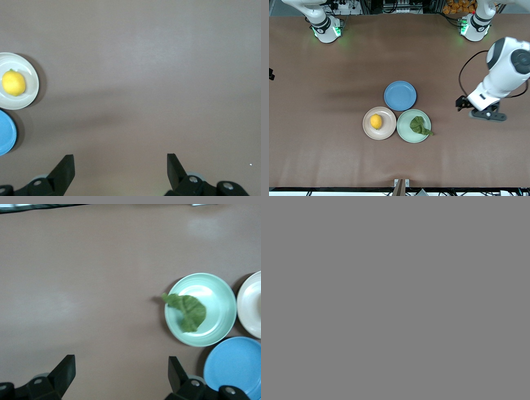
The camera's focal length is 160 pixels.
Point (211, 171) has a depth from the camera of 65 centimeters.
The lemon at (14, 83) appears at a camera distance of 51 centimeters.
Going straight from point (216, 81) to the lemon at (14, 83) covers 70 centimeters.
